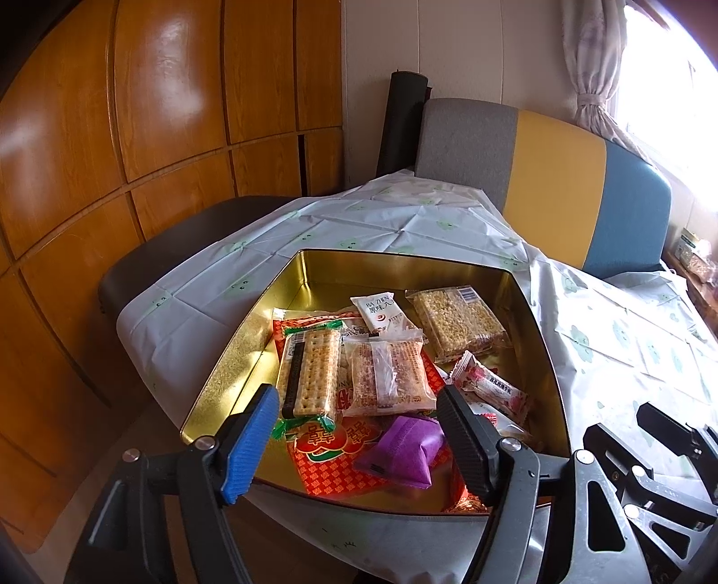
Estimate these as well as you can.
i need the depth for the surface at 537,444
169 mm.

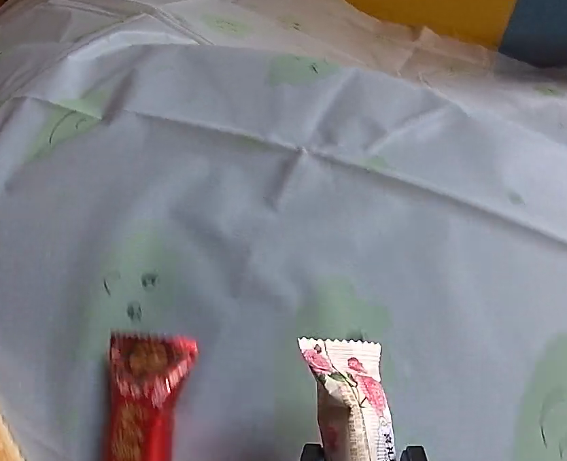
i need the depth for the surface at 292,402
145 mm.

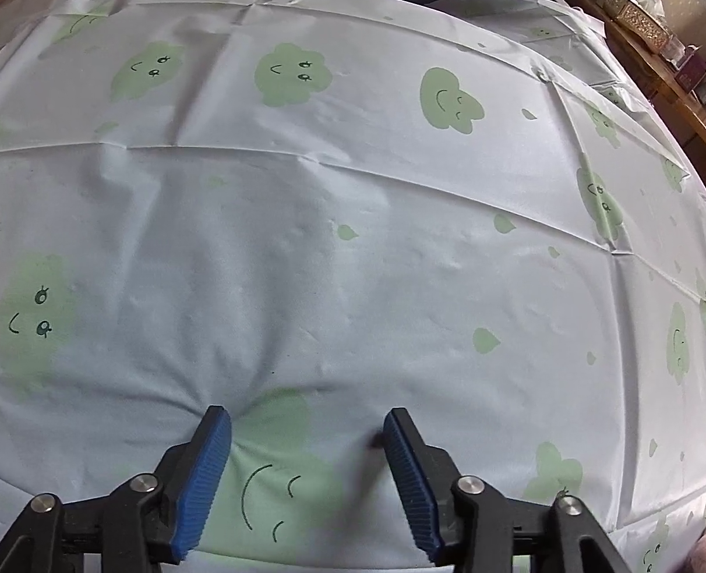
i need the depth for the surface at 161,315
120 mm.

